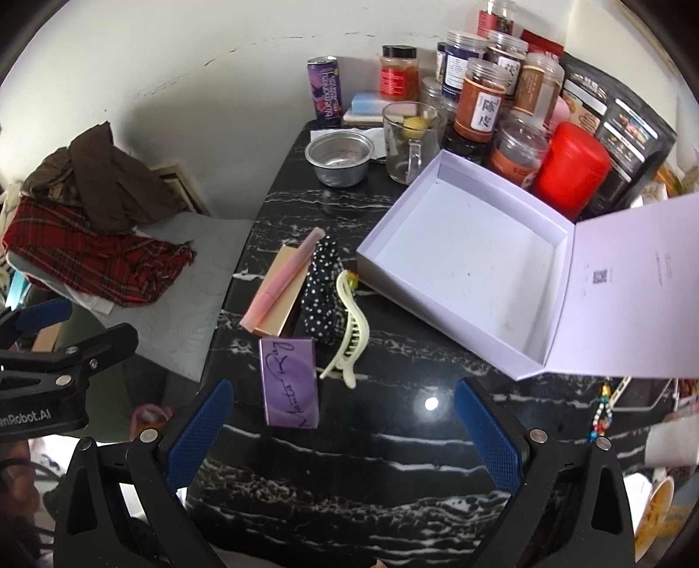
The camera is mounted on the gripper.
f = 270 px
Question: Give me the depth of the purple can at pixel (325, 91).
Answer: About 38.8 cm

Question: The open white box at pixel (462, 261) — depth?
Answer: About 30.7 cm

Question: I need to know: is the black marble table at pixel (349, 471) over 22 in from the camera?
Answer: No

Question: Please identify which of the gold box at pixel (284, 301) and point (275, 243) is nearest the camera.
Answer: The gold box at pixel (284, 301)

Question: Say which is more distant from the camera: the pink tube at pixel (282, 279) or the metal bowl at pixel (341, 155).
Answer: The metal bowl

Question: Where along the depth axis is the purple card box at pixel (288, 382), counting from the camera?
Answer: About 23.7 cm

